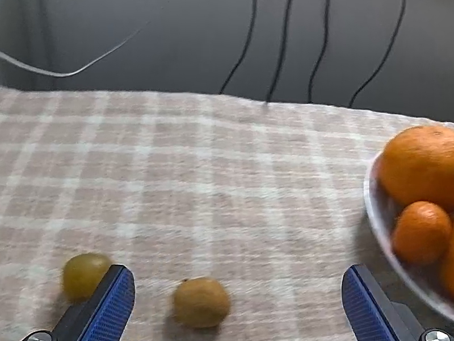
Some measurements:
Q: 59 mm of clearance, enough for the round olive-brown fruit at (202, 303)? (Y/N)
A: Y
